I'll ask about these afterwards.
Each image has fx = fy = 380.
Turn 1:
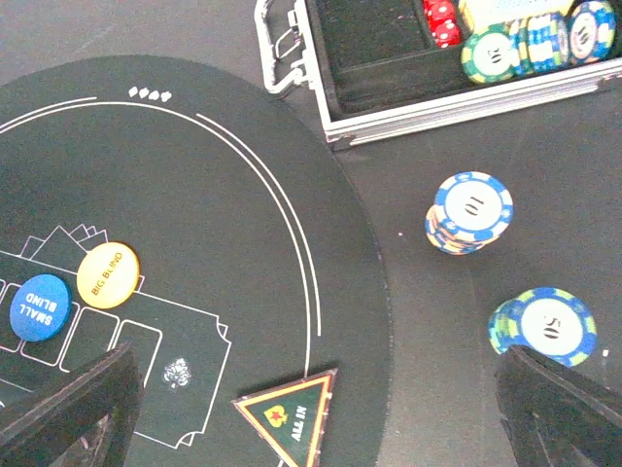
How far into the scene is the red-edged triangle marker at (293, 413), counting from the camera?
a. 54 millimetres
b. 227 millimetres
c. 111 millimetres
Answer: b.
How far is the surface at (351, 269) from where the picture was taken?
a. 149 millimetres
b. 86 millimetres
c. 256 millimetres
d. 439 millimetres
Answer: c.
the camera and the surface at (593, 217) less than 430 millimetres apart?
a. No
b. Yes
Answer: b.
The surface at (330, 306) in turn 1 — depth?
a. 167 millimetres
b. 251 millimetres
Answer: b.
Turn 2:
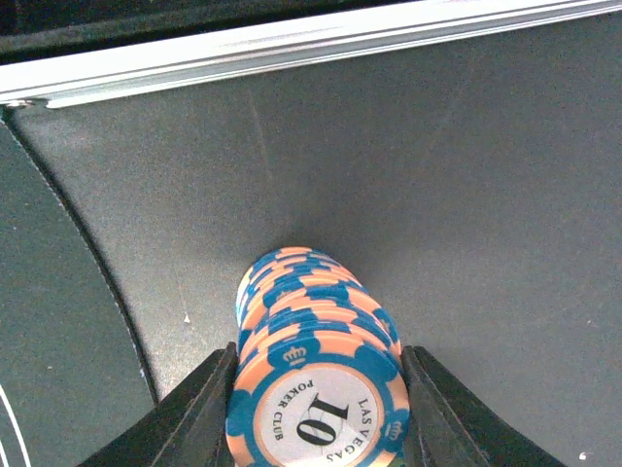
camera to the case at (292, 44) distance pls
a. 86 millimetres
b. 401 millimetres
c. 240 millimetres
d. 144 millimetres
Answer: a.
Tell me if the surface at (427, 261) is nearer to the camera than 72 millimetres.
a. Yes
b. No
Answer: b.
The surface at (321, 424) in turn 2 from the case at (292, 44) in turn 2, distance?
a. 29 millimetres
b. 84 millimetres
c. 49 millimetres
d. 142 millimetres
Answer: b.
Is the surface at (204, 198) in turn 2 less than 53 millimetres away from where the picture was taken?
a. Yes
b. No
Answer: b.
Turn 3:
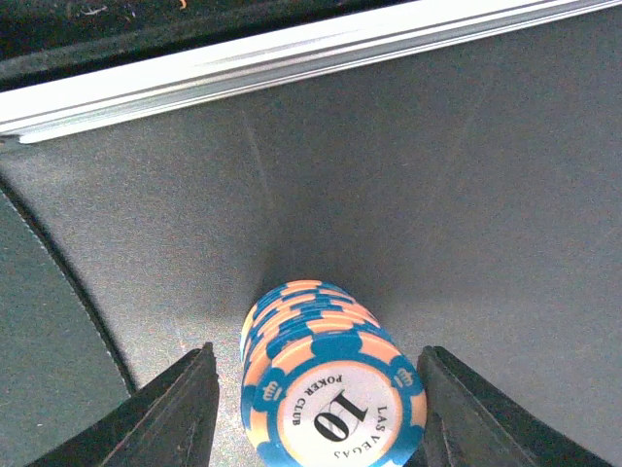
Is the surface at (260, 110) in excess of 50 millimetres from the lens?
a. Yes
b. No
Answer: a.
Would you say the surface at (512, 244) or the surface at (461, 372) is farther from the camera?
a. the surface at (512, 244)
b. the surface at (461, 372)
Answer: a.
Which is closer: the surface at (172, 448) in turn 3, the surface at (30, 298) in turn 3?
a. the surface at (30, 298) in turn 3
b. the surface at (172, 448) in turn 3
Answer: b.
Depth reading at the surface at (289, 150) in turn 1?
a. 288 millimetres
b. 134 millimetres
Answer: a.
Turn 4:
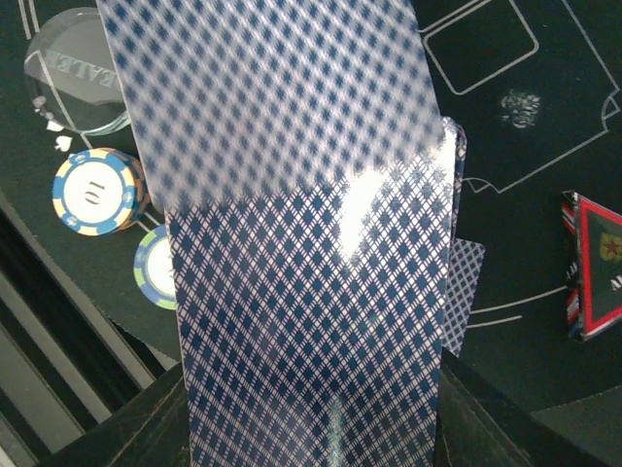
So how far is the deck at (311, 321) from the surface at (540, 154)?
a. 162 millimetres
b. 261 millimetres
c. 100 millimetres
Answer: a.
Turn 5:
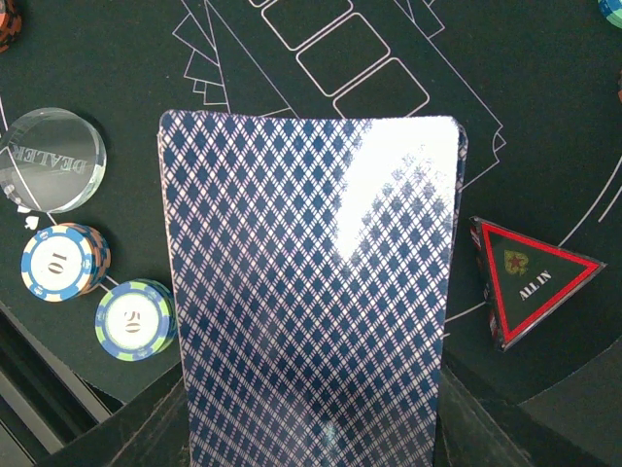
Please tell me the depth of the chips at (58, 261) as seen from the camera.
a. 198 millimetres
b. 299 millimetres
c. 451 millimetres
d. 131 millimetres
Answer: a.
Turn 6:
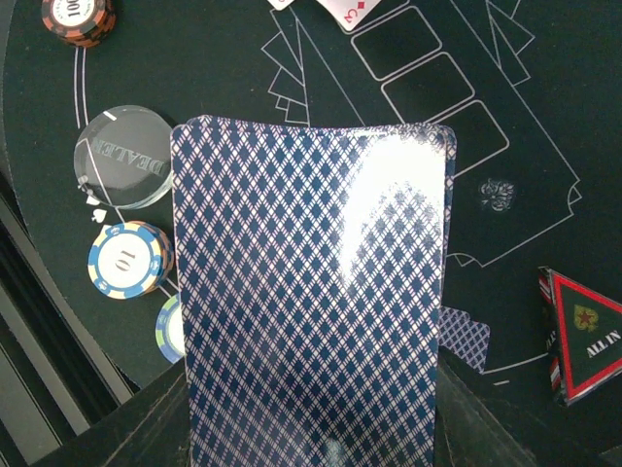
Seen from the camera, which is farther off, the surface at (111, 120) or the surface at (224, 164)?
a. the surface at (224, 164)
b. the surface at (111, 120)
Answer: b.
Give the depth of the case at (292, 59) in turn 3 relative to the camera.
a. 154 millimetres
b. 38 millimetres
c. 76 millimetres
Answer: c.
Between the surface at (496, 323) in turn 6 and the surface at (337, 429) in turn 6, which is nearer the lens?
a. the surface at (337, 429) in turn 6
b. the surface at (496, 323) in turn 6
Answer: a.
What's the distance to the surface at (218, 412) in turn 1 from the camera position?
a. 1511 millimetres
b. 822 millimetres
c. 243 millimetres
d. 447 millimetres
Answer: c.
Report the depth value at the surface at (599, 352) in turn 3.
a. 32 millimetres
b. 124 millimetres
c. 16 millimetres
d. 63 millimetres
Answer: b.
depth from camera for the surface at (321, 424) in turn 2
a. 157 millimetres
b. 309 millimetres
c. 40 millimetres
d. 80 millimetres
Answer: d.
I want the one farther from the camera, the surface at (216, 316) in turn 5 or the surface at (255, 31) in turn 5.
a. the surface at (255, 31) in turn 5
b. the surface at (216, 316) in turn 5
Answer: a.
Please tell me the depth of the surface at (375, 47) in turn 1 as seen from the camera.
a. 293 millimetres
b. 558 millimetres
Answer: a.
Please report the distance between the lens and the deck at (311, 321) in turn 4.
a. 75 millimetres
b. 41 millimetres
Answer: a.
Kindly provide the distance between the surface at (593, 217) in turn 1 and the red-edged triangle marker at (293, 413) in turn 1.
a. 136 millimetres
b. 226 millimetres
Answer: b.
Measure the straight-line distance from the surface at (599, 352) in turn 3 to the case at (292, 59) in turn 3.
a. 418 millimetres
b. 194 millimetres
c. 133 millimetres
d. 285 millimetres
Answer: c.
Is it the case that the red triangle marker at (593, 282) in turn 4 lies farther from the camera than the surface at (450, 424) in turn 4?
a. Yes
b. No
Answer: a.
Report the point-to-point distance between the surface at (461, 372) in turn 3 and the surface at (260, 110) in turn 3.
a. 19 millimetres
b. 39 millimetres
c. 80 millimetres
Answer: c.
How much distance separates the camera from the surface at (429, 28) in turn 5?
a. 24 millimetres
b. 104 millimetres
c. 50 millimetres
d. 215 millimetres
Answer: d.
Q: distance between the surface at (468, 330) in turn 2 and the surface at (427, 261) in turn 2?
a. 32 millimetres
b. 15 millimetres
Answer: a.
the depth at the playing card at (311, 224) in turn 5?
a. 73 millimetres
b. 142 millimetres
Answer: a.
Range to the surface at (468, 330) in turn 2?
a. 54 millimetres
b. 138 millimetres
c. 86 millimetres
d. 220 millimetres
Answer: b.
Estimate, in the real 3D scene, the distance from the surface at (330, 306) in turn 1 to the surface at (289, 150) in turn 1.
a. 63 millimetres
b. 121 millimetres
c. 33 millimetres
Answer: b.
